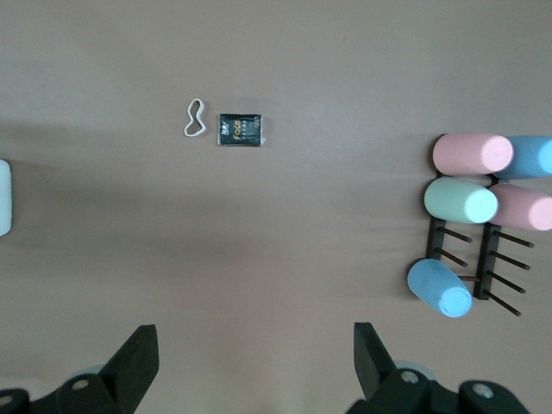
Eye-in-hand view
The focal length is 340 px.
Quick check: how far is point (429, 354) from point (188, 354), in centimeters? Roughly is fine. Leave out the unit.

48

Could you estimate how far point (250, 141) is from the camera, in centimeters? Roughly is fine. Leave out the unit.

58

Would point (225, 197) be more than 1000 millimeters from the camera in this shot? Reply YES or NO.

NO

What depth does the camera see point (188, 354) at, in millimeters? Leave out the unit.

661

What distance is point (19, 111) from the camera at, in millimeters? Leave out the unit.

595

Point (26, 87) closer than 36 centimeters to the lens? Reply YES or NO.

NO

